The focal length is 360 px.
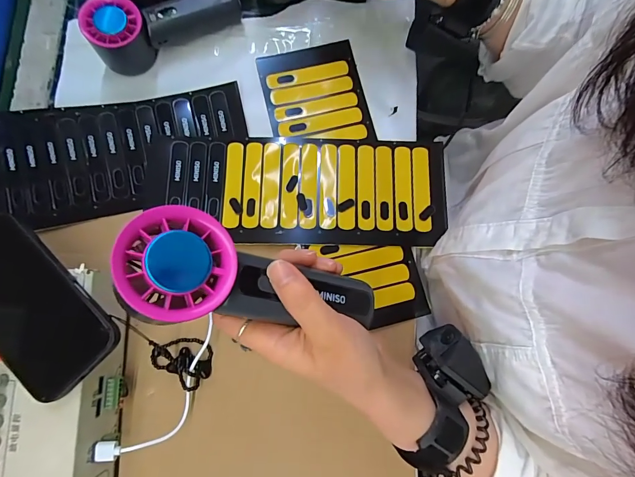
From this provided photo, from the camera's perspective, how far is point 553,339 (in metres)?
0.21

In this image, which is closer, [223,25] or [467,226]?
[467,226]

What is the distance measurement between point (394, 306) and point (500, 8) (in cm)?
29.2

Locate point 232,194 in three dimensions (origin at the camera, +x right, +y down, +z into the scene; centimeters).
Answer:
(-8.8, -4.5, 37.0)

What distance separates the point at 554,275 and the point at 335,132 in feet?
0.82

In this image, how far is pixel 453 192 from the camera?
1.520 ft

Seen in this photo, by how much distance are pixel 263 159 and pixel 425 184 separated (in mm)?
171

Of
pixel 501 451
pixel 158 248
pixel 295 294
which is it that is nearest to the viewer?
pixel 158 248

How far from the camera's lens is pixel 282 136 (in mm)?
379

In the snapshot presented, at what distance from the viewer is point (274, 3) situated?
409 mm

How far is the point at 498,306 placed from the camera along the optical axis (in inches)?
9.69

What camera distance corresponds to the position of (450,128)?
1.01 meters

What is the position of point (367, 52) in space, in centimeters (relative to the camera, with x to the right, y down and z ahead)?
(5.7, -21.0, 40.6)

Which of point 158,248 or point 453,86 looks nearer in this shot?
point 158,248

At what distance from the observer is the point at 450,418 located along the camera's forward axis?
24.6cm

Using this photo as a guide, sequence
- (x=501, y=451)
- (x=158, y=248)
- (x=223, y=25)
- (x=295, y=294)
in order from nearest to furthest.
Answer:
(x=158, y=248), (x=295, y=294), (x=501, y=451), (x=223, y=25)

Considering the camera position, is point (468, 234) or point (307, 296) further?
point (468, 234)

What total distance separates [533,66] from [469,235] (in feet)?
0.66

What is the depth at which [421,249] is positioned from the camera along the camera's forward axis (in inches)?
14.08

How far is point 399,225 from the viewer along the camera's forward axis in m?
0.36

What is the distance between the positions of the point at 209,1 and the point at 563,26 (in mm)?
345

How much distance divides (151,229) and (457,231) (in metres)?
0.24

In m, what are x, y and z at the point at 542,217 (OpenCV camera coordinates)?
(0.152, -0.014, 0.241)
